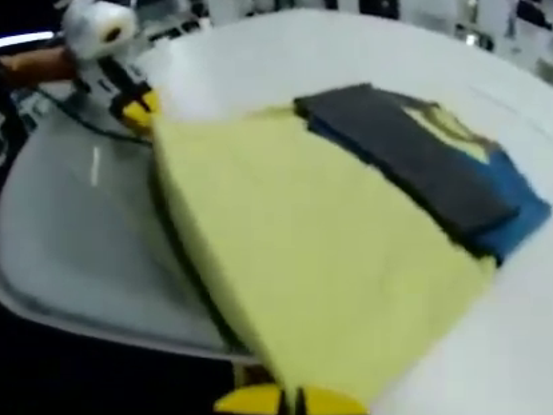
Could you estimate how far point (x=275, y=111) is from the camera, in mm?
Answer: ~385 millimetres.
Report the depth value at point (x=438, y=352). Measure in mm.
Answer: ~143 millimetres.
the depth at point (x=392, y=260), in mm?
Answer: ~180 millimetres.
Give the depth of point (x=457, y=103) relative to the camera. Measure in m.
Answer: ~0.369 metres.
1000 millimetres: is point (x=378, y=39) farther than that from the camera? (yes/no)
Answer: No.
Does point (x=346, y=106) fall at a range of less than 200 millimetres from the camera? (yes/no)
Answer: No.
